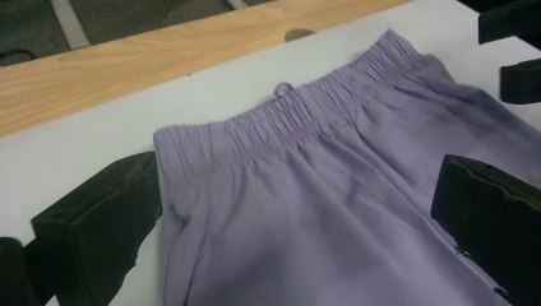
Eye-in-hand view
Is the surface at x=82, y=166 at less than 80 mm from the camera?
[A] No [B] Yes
A
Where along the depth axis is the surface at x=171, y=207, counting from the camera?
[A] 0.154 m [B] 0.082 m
A
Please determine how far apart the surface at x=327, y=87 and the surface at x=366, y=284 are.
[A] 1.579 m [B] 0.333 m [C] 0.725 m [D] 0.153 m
D
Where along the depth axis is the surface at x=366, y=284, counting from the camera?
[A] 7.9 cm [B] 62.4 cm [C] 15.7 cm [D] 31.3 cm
C
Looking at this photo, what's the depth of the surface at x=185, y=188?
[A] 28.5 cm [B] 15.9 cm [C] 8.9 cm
B
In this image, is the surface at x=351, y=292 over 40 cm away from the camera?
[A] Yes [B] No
B
